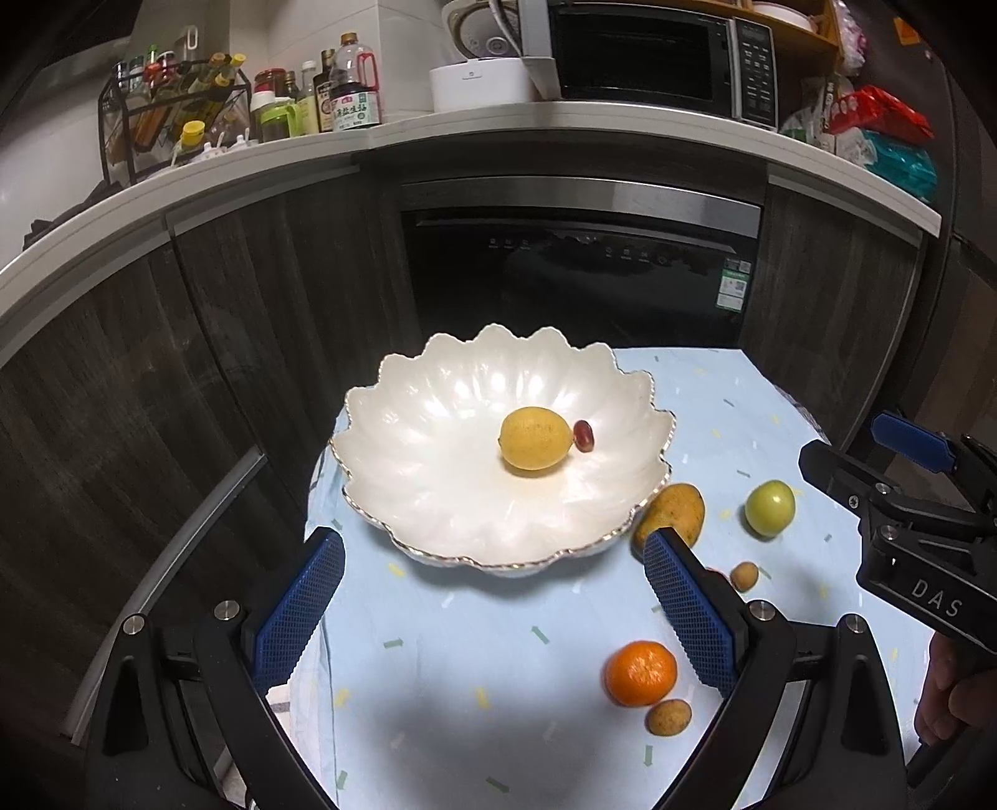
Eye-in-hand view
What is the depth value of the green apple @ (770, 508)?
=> 24.7 centimeters.
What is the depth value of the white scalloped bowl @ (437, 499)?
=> 31.9 centimeters.
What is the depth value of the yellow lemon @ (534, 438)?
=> 32.0 centimeters.
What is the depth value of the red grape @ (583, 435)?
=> 35.1 centimeters.
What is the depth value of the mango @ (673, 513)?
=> 26.5 centimeters.
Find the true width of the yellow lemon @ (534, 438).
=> About 6.4 centimeters.
